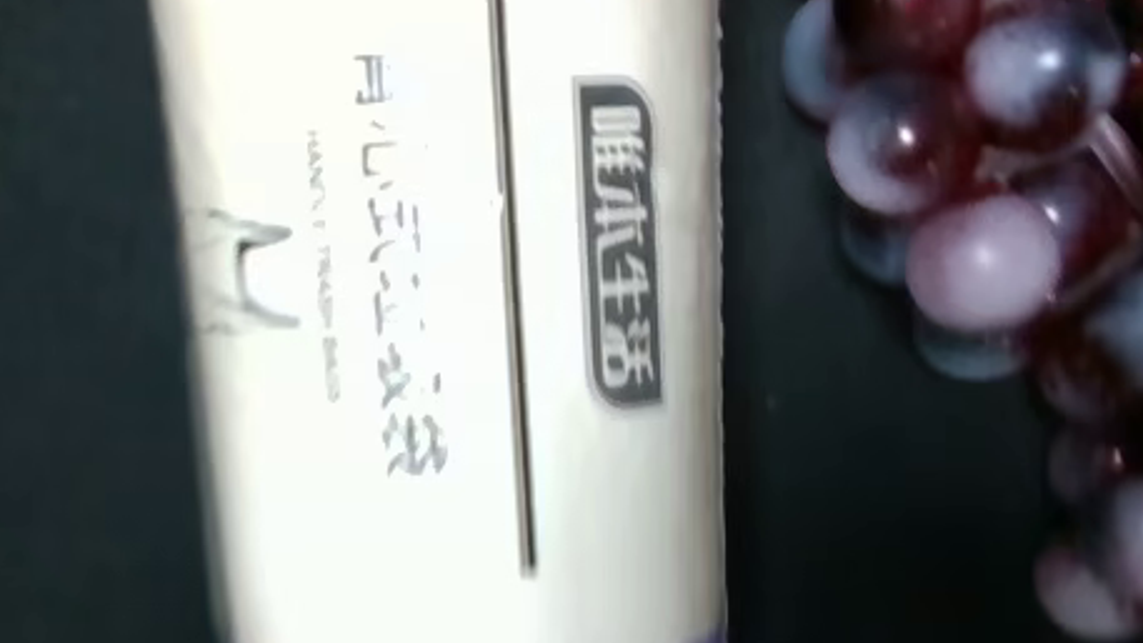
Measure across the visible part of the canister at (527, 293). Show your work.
Actual size ≈ 6.0 cm
Opposite edges: (188, 299), (718, 290)
Size in pixels = sqrt((718 - 188)^2 + (299 - 290)^2) = 530 px
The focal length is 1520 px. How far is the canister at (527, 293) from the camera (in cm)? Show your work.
Depth = focal length * actual size / size in pixels = 1520 * 6.0 / 530 = 17.2 cm
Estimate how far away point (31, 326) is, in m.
0.21
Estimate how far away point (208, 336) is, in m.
0.17
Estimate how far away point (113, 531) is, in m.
0.22
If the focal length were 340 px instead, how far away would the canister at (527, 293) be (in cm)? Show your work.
Depth = focal length * actual size / size in pixels = 340 * 6.0 / 530 = 3.8 cm
